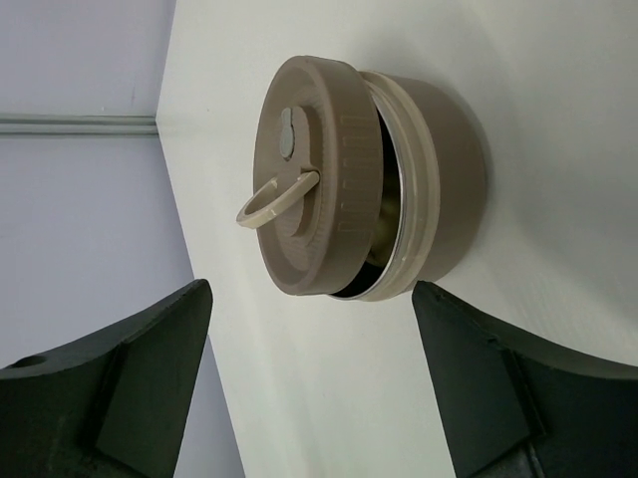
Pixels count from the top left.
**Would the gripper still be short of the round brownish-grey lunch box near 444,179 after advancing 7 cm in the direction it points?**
No

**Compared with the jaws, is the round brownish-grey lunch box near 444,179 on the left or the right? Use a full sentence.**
For alignment with the round brownish-grey lunch box near 444,179, the direction of travel is right.

